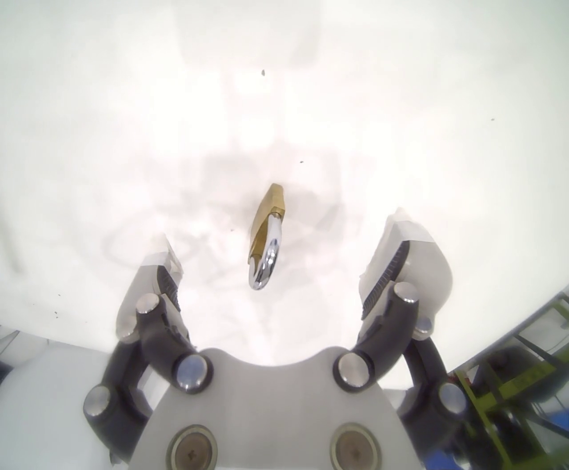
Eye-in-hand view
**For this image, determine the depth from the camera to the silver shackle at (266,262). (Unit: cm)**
Approximately 9.9 centimetres

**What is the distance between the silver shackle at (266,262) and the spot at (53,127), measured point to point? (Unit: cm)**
Approximately 15.4 centimetres

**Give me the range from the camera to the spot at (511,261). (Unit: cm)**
Approximately 19.4 centimetres

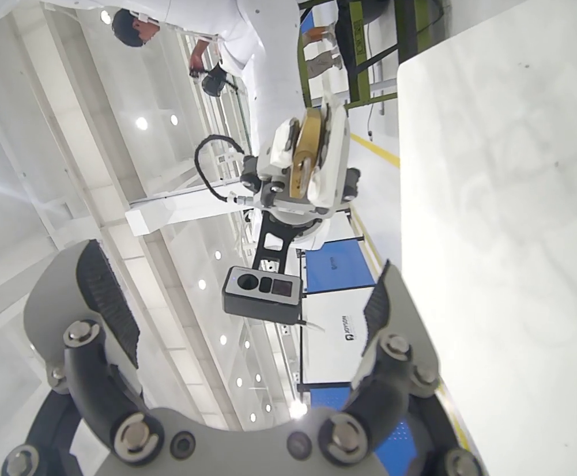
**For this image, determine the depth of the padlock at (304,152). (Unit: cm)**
Approximately 14.9 centimetres

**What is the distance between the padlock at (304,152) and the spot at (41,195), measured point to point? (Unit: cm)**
Approximately 421.5 centimetres

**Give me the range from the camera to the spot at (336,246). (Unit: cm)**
Approximately 483.9 centimetres

